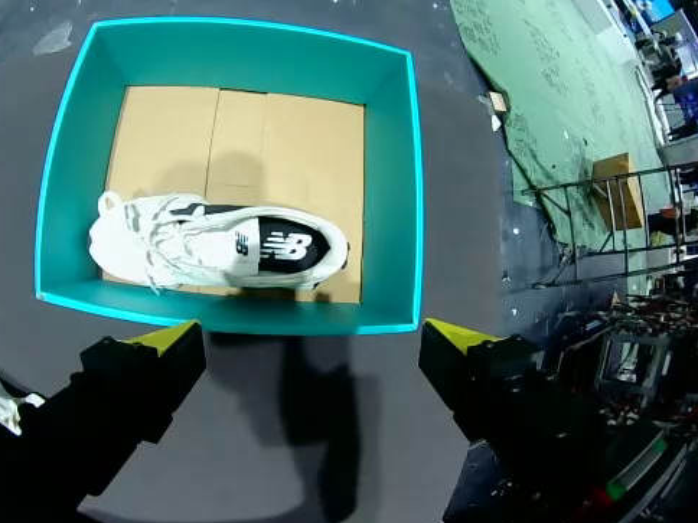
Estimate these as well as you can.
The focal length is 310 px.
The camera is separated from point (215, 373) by 355 millimetres.
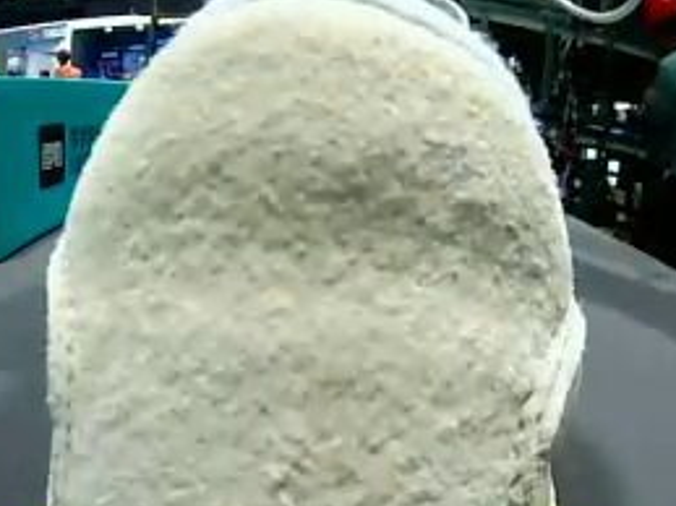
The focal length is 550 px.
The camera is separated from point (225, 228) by 61 millimetres.
